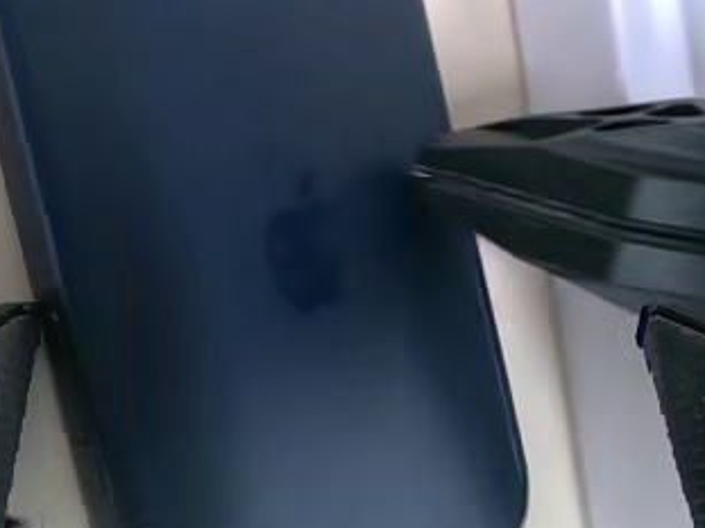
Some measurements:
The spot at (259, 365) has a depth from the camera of 0.11 m.
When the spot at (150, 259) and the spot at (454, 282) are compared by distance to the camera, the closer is the spot at (150, 259).
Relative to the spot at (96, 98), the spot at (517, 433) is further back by 0.06 m.
